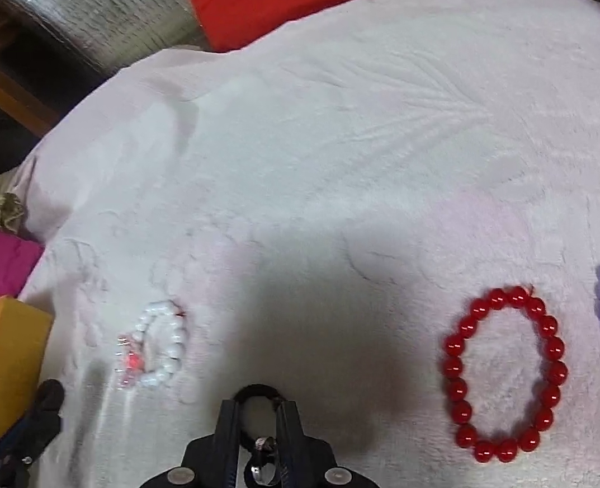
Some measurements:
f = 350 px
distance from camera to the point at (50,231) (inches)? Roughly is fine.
21 inches from the camera.
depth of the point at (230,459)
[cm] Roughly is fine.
Approximately 8 centimetres.
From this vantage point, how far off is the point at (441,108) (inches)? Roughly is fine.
Close to 8 inches.
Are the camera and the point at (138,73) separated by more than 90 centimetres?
No
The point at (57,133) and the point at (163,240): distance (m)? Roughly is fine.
Looks like 0.51 metres.
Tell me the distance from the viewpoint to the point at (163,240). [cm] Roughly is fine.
That's 26 centimetres.
